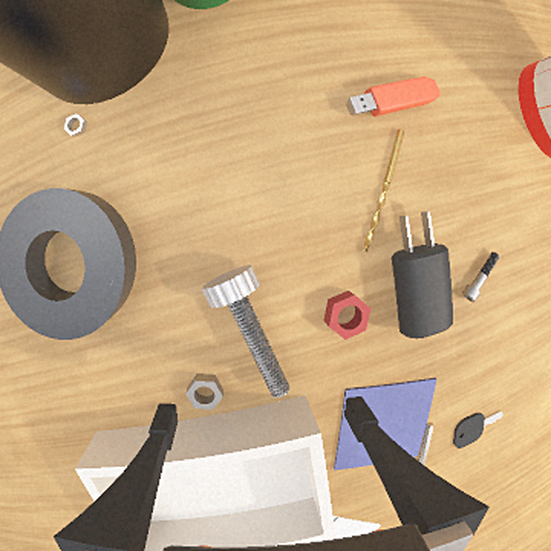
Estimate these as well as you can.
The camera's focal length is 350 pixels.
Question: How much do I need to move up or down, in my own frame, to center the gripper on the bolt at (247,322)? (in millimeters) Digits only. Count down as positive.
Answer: -31

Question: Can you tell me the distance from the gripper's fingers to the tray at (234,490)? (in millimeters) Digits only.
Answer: 92

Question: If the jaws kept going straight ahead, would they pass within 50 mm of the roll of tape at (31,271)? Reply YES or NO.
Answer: NO.

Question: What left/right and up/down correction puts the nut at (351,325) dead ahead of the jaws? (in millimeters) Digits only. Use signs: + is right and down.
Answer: [46, -24]

